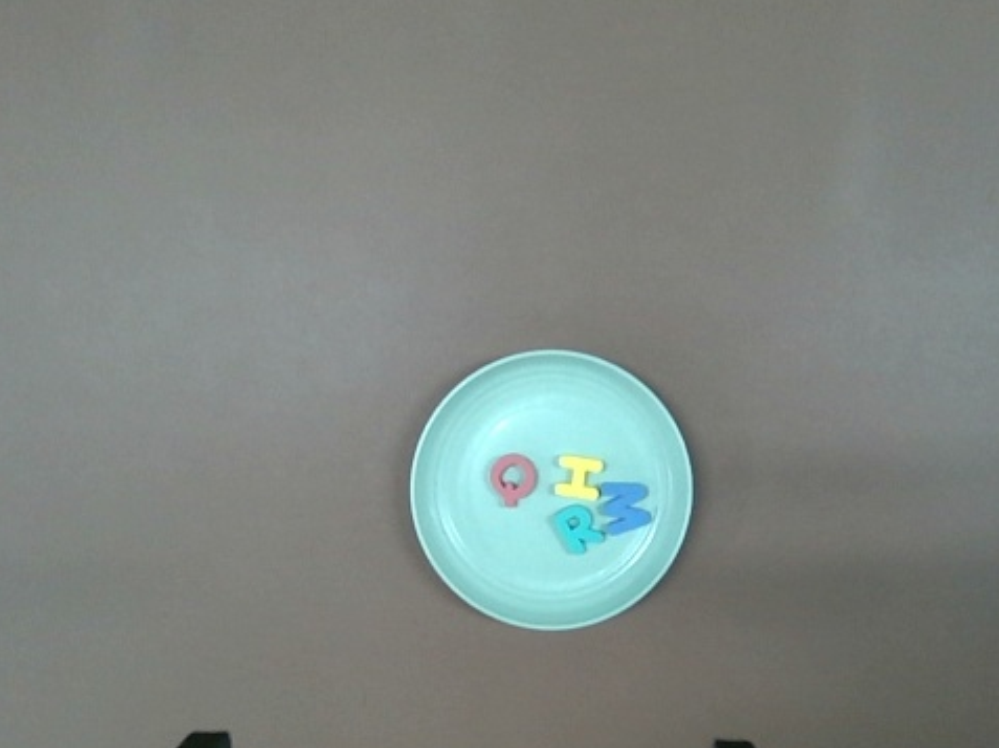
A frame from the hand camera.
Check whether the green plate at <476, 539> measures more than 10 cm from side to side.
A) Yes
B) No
A) Yes
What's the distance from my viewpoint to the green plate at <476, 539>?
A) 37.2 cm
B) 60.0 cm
B) 60.0 cm
